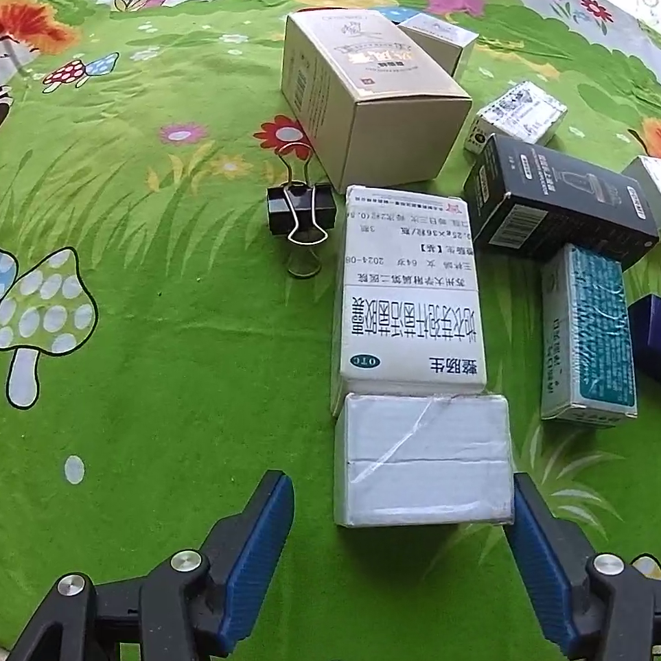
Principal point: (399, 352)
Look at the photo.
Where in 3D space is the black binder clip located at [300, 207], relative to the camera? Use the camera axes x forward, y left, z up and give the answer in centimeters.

(14.2, 3.4, 5.8)

